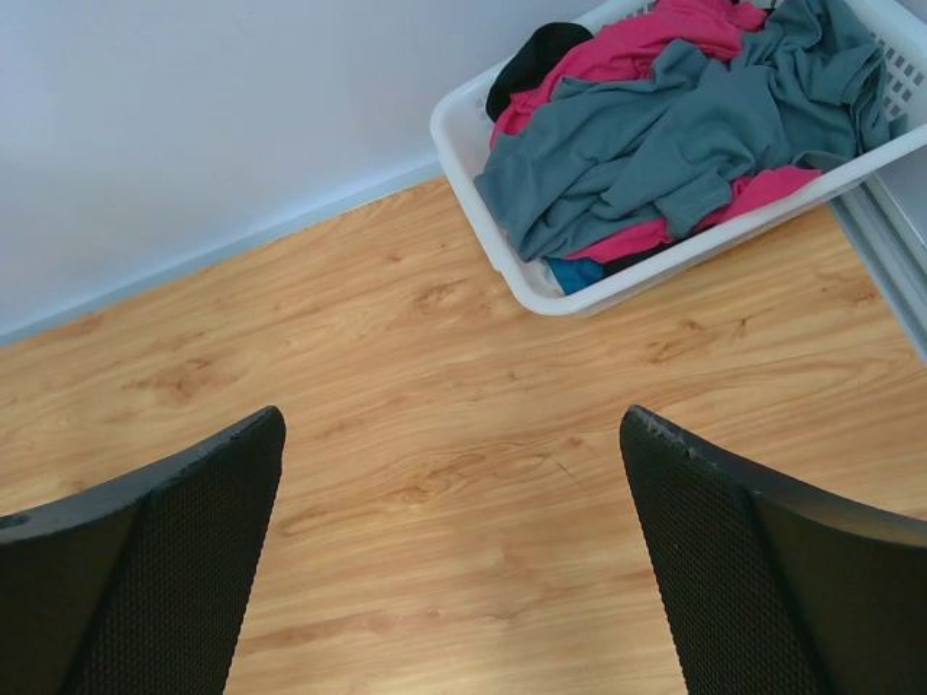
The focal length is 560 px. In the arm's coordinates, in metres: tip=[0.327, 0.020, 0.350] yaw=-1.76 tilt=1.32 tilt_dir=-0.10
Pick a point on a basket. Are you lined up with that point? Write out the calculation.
Basket: pixel (461, 126)
Going straight down, the gripper lands at: (598, 546)
Error right in the image ~ -0.078 m
Error up in the image ~ 0.368 m
Image right, in the arm's axes = (cos(yaw), sin(yaw)) = (cos(-1.76), sin(-1.76)) = (-0.188, -0.982)
Image up, in the arm's axes = (-sin(yaw), cos(yaw)) = (0.982, -0.188)
Move = error right * image right + error up * image up = -0.078 * (-0.188, -0.982) + 0.368 * (0.982, -0.188) = (0.376, 0.007) m
Target = tip + move = (0.327, 0.020) + (0.376, 0.007) = (0.703, 0.027) m
Distance to move = sqrt(0.376**2 + 0.007**2) = 0.376 m
Lined up (within 0.02 m)? 0.376 >= 0.02, so no
